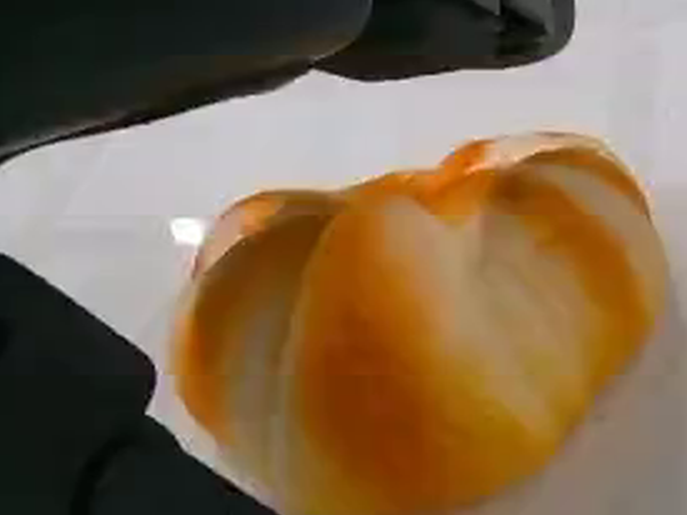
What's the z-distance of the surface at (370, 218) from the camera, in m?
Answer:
0.167
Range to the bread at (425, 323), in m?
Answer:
0.166
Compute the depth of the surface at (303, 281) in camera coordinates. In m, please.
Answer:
0.170
